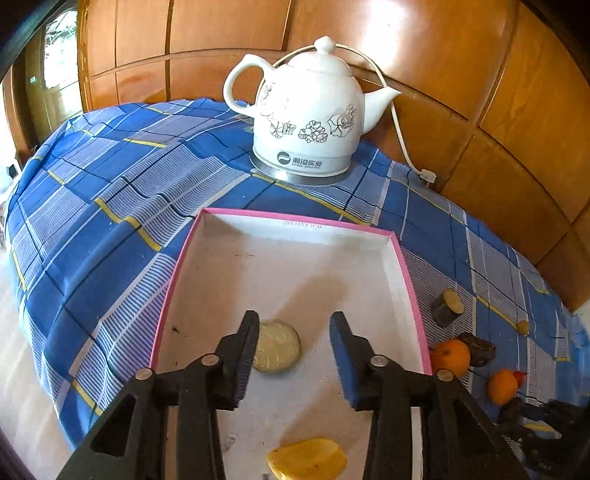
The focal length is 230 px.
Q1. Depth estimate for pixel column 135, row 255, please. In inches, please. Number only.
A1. 7.0

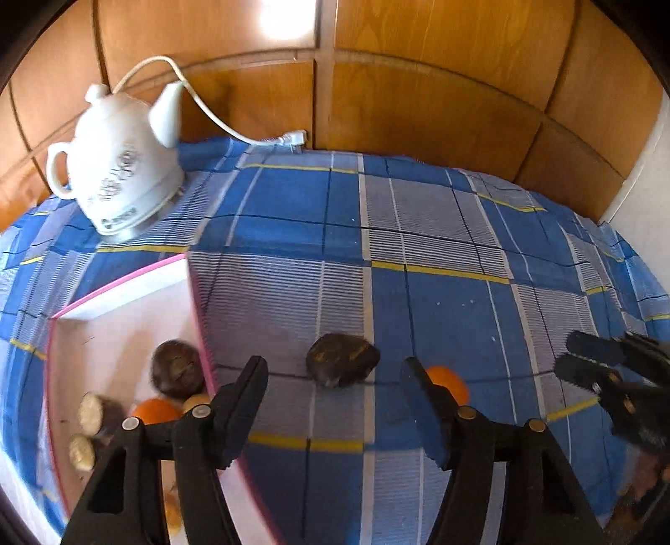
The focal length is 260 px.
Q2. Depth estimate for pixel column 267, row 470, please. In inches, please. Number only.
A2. 5.4

